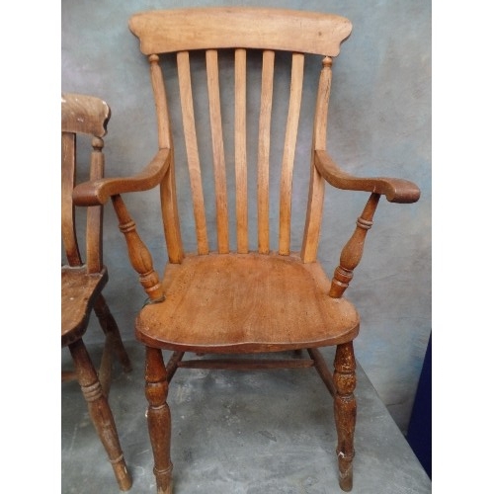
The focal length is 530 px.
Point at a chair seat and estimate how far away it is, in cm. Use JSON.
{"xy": [246, 305], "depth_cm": 116.4}
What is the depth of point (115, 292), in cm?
169.2
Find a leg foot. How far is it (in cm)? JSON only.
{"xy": [101, 413], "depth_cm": 119.3}
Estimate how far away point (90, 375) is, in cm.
118.0
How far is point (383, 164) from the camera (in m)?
1.583
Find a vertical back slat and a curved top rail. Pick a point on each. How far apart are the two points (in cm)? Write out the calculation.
Vertical back slat: at (169, 177), depth ≈ 132.7 cm
Curved top rail: at (239, 31), depth ≈ 131.9 cm
Offset across the image ≈ 40.2 cm
Depth offset = 132.7 - 131.9 = 0.8 cm
Total distance = sqrt(offset across the image^2 + depth offset^2) = sqrt(40.2^2 + 0.8^2) = 40.2 cm
